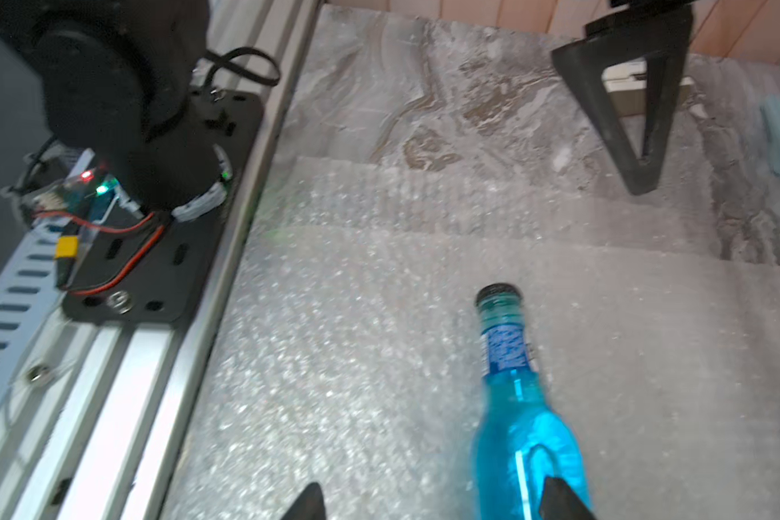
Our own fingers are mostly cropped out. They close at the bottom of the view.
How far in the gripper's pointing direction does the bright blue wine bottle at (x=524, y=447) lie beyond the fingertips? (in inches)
That'd be 2.5in.
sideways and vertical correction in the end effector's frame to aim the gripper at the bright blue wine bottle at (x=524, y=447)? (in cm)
The alignment correction needed for the bright blue wine bottle at (x=524, y=447) in the gripper's frame is 3.7cm to the right and 5.2cm down.
